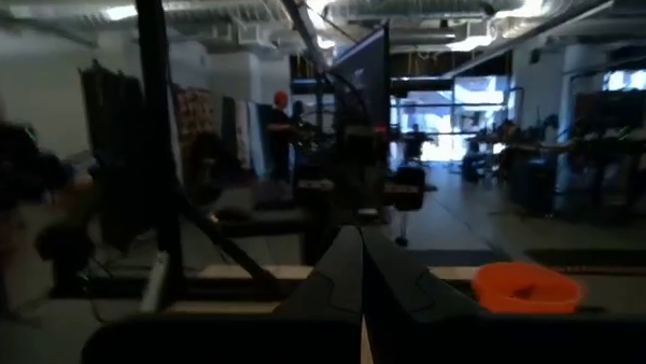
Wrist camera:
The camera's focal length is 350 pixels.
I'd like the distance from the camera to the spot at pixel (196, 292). Around 0.74 m.
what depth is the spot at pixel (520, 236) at The depth is 3.59 m.
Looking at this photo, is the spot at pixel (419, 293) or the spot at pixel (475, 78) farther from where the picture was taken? The spot at pixel (475, 78), I'd say.
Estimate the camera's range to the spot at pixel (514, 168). It's roughly 4.84 m from the lens.
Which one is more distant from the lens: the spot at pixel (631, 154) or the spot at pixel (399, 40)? Probably the spot at pixel (399, 40).
